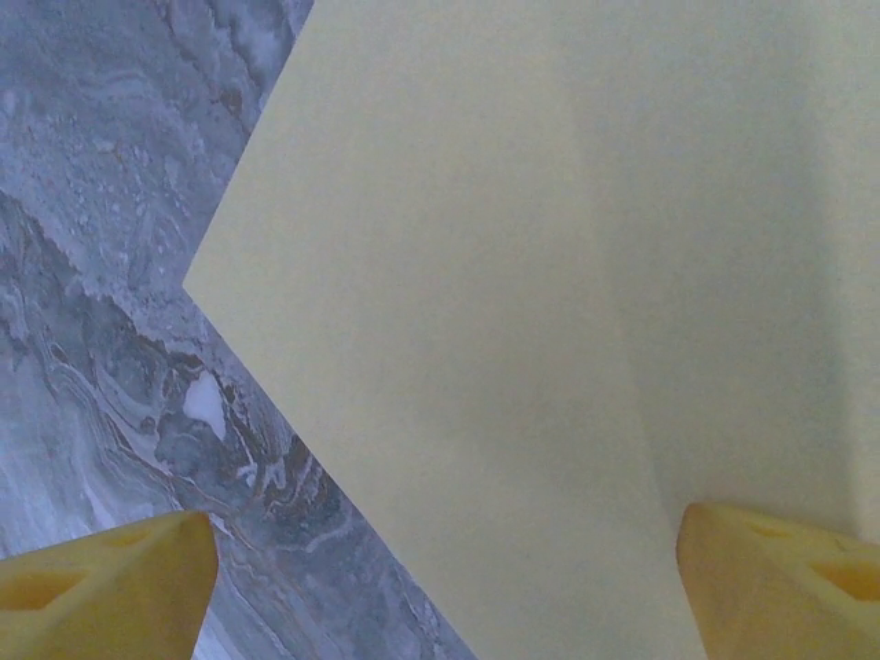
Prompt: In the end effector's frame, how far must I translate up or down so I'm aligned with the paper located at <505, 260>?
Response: 0.04 metres up.

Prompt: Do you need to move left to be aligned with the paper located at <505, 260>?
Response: No.

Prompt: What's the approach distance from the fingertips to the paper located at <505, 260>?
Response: 0.04 metres forward.

